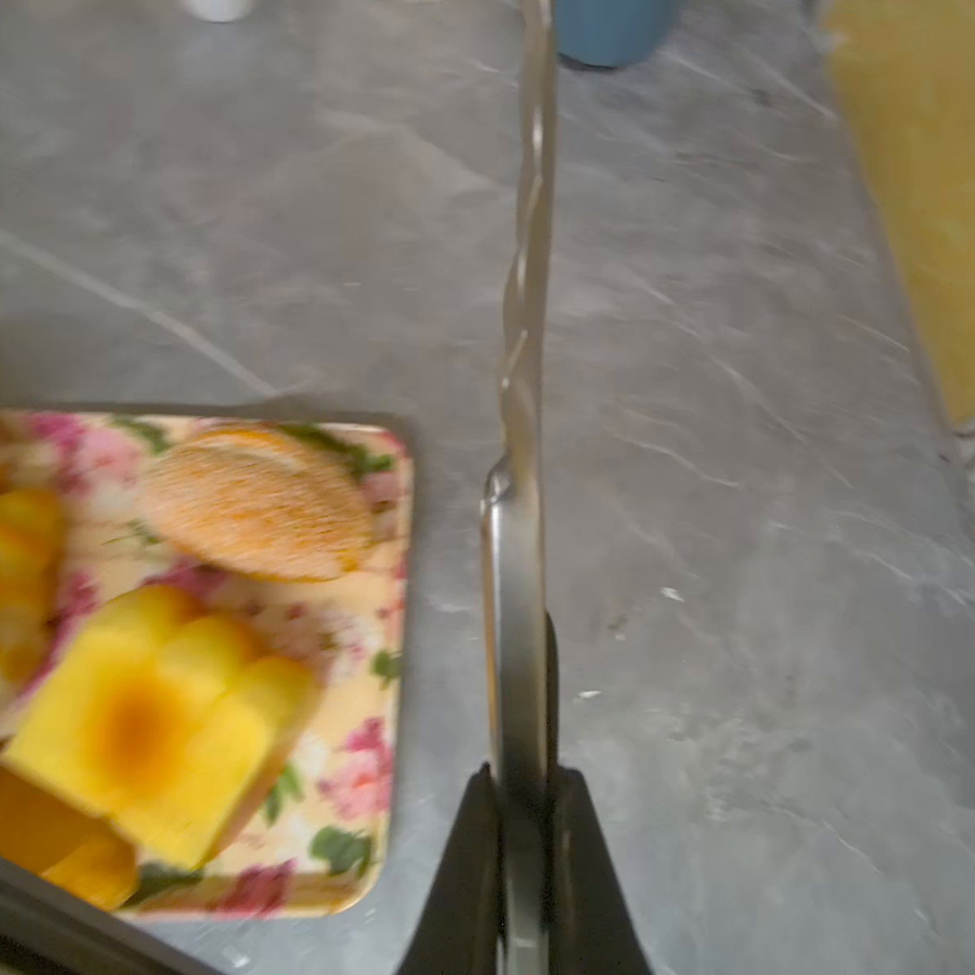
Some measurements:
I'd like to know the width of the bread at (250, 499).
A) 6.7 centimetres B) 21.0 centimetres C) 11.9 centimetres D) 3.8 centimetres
A
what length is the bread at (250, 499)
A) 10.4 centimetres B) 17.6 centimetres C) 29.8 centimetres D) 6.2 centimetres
A
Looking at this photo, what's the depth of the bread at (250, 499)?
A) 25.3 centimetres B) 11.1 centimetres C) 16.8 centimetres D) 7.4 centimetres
A
